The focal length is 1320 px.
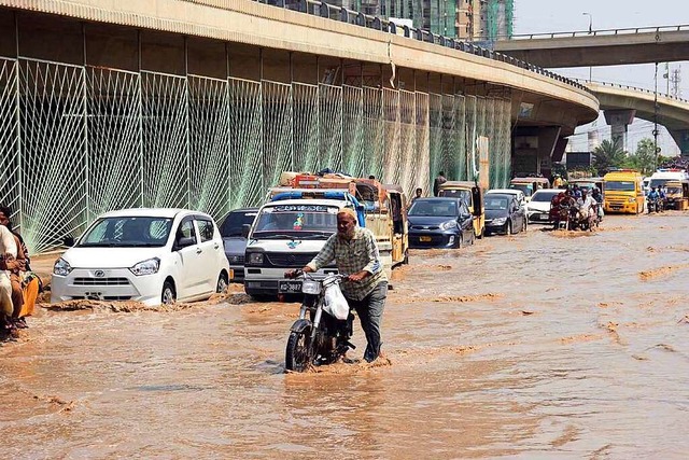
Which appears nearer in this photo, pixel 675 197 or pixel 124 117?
pixel 124 117

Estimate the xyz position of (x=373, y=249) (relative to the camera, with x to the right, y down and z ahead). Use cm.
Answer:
(26, 18, 1223)

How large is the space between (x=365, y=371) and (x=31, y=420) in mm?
3456

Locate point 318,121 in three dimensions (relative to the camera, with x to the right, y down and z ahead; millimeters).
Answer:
(-781, -3221, 39125)

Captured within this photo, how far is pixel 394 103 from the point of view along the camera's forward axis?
45.8 metres

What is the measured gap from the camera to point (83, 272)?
1745cm

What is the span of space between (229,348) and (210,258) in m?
4.77

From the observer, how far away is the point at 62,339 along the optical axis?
15547 millimetres

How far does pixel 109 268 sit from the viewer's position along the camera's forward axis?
57.2ft

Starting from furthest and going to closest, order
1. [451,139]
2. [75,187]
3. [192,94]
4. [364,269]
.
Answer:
[451,139] > [192,94] > [75,187] > [364,269]

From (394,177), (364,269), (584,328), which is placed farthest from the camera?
(394,177)

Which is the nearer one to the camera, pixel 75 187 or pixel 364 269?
pixel 364 269

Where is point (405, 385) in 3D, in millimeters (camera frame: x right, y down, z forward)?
(554, 1412, 12031)

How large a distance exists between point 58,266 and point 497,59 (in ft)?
146

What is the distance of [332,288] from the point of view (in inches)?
473

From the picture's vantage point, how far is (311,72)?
129ft

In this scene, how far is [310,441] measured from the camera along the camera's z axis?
9516 mm

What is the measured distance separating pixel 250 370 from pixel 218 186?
67.5 ft

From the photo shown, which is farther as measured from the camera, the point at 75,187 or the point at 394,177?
the point at 394,177

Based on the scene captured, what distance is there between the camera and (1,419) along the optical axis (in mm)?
10383

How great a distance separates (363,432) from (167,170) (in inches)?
842

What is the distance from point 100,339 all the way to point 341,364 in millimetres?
4074

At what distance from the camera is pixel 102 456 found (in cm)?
895
